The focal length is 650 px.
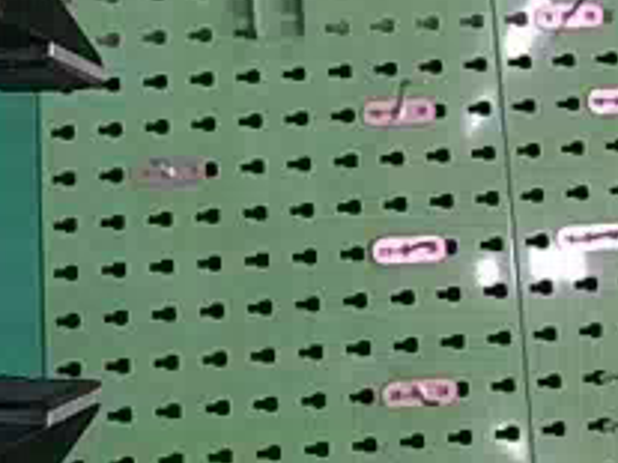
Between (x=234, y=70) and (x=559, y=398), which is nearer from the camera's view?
(x=559, y=398)

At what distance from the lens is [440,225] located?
2.467 feet

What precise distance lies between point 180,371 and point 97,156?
269 mm

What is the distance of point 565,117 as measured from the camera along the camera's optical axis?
754mm

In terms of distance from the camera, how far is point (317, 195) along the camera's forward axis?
76.4cm

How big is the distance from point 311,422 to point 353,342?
103 mm

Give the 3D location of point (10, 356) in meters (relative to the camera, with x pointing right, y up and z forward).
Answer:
(-0.338, -0.143, 0.771)

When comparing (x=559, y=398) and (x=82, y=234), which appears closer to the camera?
(x=559, y=398)

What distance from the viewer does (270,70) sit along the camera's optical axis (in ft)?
2.559

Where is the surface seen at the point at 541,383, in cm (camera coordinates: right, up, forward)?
(28.2, -18.4, 75.3)

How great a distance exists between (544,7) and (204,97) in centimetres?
42.9

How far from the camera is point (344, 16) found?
780mm

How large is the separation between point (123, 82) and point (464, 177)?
1.376ft

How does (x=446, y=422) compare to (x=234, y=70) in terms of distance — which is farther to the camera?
(x=234, y=70)

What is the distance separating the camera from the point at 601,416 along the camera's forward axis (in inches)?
28.43

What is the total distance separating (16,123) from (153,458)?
0.422 m

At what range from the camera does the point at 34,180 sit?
2.583ft

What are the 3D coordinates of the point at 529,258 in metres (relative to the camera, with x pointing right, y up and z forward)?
(0.263, -0.032, 0.742)

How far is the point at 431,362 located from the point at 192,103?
0.416 m

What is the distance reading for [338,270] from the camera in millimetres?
755

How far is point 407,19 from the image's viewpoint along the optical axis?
2.543ft
